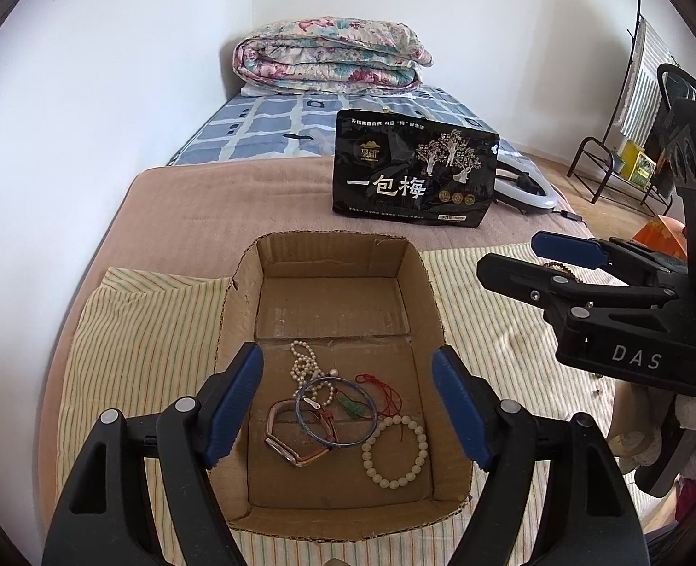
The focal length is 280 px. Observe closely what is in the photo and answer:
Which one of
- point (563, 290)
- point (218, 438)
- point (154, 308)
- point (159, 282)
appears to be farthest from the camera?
point (159, 282)

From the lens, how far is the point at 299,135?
0.593 meters

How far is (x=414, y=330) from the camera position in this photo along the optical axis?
270mm

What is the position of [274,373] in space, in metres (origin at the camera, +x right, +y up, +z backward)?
(-0.067, -0.083, -0.245)

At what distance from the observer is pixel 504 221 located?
1.433ft

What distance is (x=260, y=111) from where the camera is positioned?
742mm

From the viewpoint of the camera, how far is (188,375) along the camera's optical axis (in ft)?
0.758

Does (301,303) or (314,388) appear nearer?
(314,388)

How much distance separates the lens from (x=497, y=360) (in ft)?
0.885

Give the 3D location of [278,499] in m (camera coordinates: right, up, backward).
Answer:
(-0.054, -0.173, -0.172)

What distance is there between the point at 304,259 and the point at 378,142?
7.21 inches

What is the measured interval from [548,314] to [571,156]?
244.2 centimetres

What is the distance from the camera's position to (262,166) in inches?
18.49

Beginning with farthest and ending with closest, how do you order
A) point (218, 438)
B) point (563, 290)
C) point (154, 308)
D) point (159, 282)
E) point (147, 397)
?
point (159, 282), point (154, 308), point (147, 397), point (563, 290), point (218, 438)

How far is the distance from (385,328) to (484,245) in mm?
226

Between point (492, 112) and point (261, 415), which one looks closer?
point (261, 415)

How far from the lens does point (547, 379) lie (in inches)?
10.02

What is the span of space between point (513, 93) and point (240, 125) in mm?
1637

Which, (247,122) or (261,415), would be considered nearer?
(261,415)

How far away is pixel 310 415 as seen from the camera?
218mm

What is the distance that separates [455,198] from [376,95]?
81.6 centimetres

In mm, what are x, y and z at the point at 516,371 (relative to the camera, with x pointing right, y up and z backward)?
(185, -99, -262)

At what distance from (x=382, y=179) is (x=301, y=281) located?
0.177 metres
